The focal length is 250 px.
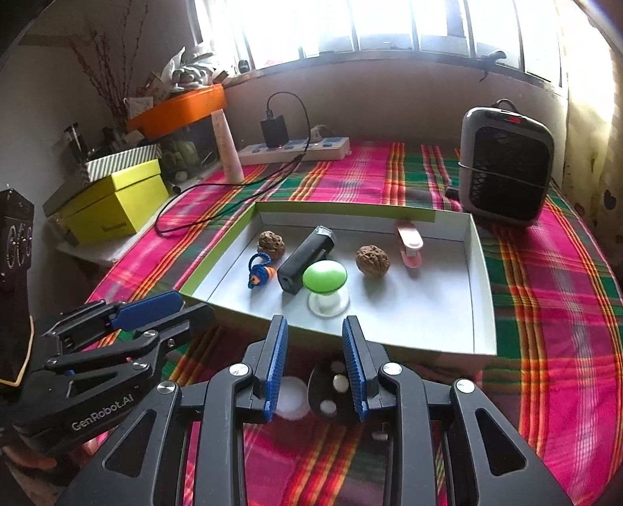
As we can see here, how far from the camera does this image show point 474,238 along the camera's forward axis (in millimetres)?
182

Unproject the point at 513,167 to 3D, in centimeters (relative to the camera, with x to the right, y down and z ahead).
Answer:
(21.6, -9.5, 18.4)

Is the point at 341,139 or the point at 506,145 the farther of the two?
the point at 341,139

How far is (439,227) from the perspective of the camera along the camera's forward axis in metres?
0.23

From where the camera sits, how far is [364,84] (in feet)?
1.51

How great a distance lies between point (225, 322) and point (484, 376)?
0.21 metres

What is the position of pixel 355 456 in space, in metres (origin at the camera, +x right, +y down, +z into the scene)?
(0.027, 0.122, 0.109)

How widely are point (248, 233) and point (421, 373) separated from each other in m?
0.23

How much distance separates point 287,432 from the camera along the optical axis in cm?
12.7

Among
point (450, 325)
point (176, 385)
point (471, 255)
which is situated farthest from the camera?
point (471, 255)

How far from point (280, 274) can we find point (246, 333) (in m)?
0.06

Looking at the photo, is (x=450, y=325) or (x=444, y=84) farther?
(x=444, y=84)

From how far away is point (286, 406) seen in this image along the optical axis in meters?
0.13

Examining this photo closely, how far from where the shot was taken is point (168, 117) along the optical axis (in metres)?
0.44

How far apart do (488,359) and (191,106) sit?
648 mm

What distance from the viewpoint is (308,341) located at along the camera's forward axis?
0.514 feet

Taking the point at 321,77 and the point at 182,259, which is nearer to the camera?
the point at 182,259

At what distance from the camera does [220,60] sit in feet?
1.54

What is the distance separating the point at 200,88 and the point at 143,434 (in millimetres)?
638

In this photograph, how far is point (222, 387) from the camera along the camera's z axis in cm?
6.7

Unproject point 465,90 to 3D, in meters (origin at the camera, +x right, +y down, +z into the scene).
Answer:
(0.345, -0.371, 0.379)

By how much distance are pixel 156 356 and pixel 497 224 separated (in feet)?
1.12

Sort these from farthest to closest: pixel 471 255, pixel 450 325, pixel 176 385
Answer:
1. pixel 471 255
2. pixel 450 325
3. pixel 176 385
